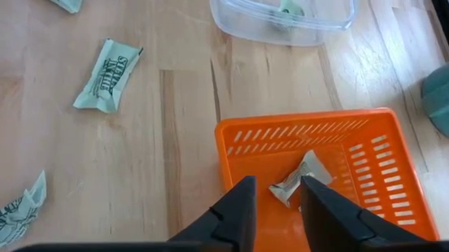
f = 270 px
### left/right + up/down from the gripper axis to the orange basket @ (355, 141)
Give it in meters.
0.08 right, 0.03 down

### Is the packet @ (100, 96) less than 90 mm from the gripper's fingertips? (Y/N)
N

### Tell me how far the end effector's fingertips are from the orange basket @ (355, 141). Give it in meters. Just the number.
0.16

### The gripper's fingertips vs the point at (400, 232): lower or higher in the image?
higher

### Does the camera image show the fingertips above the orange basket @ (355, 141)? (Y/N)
N

